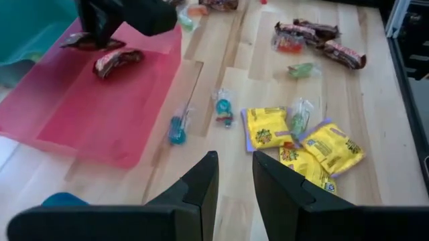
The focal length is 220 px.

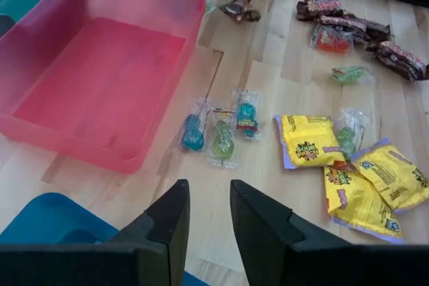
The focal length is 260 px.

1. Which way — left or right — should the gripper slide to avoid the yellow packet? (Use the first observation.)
left
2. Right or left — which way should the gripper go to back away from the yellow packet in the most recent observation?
left
